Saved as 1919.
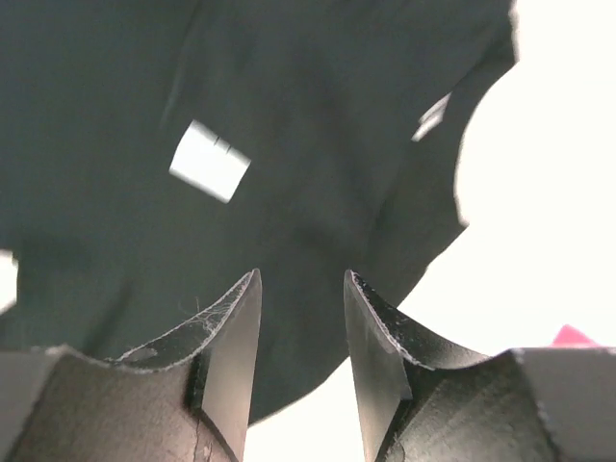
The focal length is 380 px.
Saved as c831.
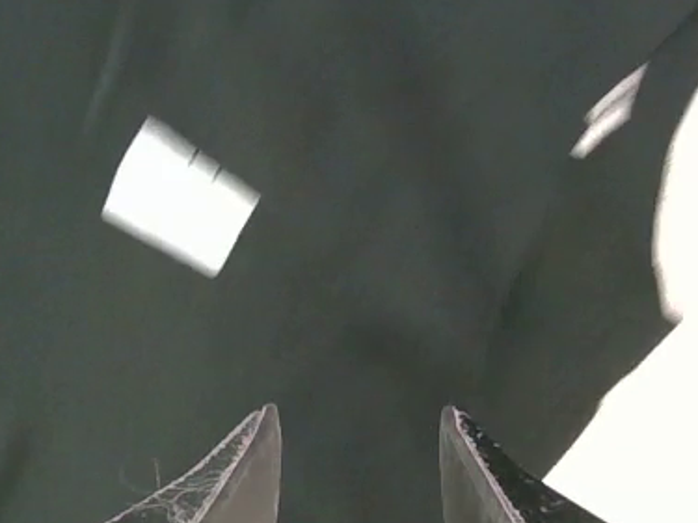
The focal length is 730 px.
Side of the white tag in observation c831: left.
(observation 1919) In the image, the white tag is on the left.
